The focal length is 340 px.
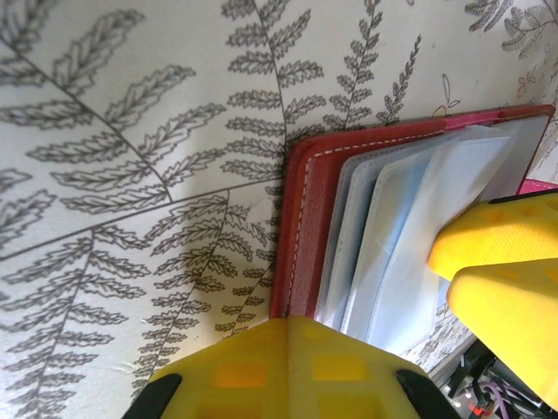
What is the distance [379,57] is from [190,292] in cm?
6.7

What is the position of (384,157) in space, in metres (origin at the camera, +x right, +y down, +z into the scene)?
(0.026, -0.013, 0.085)

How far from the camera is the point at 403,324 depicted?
0.504 ft

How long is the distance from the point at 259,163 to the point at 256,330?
4.1 centimetres

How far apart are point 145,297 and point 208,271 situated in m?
0.014

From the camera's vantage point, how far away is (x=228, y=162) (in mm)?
63

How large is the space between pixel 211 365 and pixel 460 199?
0.107m

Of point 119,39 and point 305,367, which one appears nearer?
point 119,39

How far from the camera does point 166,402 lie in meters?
0.055

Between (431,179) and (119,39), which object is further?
(431,179)

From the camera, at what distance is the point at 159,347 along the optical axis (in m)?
0.073

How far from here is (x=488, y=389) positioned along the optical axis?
1.349 ft

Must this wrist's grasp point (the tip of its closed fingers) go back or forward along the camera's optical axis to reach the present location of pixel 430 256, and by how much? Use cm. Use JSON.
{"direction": "forward", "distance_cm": 4.1}

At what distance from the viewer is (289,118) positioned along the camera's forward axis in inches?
2.67

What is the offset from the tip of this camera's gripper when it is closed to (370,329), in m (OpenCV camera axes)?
(0.032, 0.011, 0.036)

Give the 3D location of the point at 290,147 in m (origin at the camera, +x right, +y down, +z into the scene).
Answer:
(0.002, -0.013, 0.072)

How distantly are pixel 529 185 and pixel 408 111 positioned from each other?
0.491 ft

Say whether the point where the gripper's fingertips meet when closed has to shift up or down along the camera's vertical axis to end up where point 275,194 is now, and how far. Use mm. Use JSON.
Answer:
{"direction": "up", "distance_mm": 38}

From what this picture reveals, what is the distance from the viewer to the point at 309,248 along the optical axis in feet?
0.279

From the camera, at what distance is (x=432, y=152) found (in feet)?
0.323

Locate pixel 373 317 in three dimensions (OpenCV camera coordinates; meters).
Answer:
(0.034, 0.040, 0.126)

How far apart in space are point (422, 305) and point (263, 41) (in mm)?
143

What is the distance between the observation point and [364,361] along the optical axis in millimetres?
67

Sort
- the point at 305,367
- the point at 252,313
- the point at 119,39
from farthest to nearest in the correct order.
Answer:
the point at 252,313 > the point at 305,367 > the point at 119,39

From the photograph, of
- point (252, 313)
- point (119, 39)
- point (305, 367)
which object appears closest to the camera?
point (119, 39)

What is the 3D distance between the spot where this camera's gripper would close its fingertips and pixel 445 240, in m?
0.075

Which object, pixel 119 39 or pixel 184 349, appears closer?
pixel 119 39
